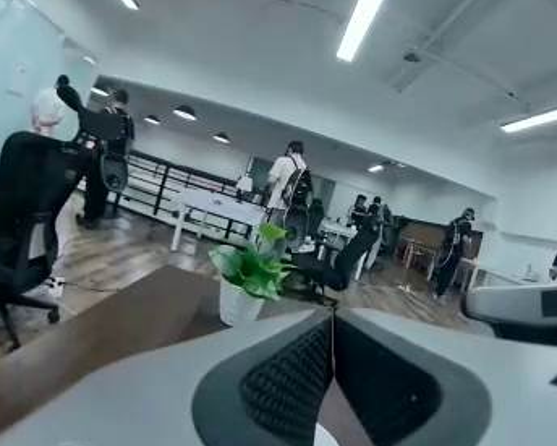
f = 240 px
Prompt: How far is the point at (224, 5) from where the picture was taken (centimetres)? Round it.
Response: The point at (224, 5) sits about 298 centimetres away.

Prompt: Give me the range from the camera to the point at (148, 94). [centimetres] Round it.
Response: That's 459 centimetres.

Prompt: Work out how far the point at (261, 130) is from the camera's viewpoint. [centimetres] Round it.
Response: Estimated at 465 centimetres.

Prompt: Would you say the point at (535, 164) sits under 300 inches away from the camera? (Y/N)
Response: Y.

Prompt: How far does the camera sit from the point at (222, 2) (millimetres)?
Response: Roughly 2918 millimetres.

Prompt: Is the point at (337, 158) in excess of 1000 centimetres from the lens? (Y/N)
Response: N.

